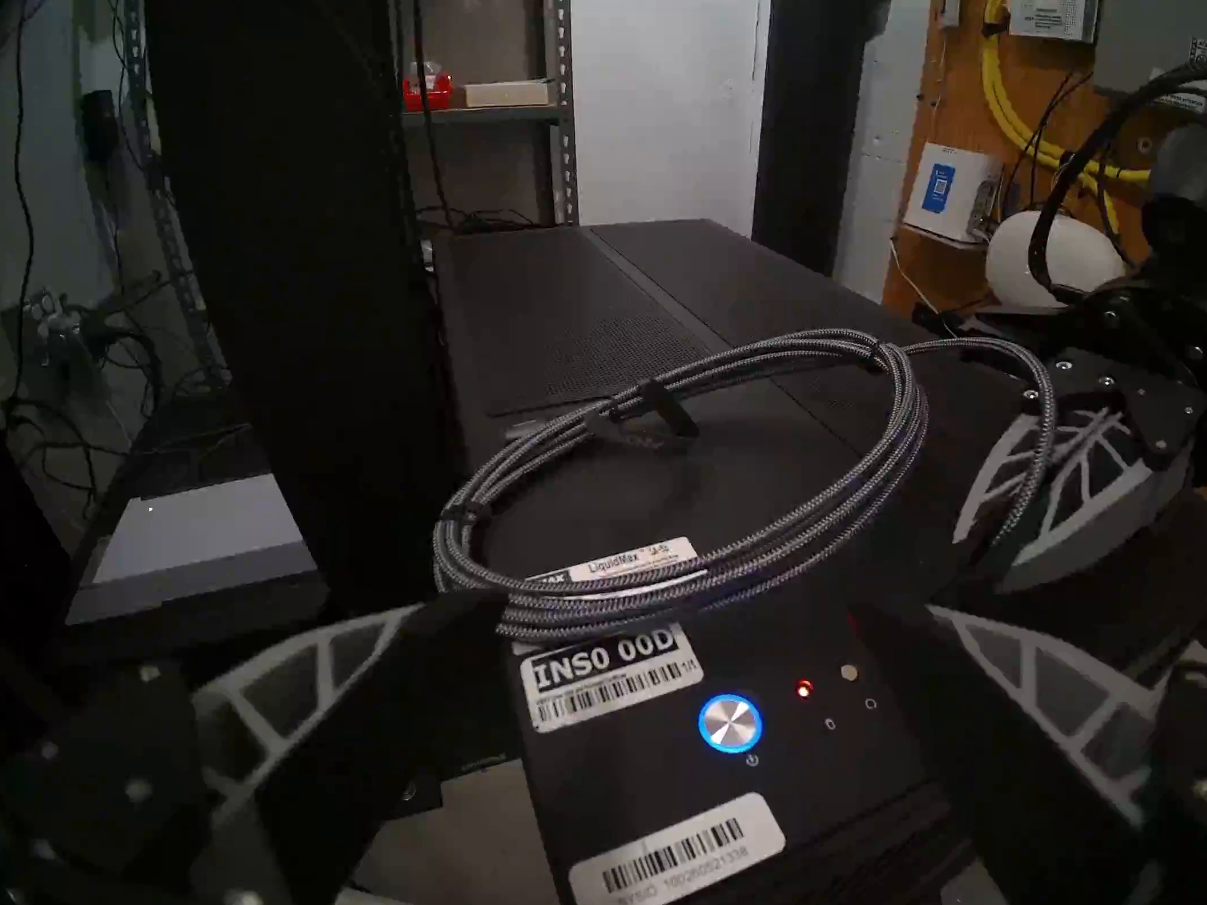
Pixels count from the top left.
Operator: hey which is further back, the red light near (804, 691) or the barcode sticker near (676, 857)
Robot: red light
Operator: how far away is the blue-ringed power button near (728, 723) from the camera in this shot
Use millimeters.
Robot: 152
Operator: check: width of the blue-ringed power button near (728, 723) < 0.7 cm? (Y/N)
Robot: N
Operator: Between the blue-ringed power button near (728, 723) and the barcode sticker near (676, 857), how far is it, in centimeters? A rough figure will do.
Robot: 4
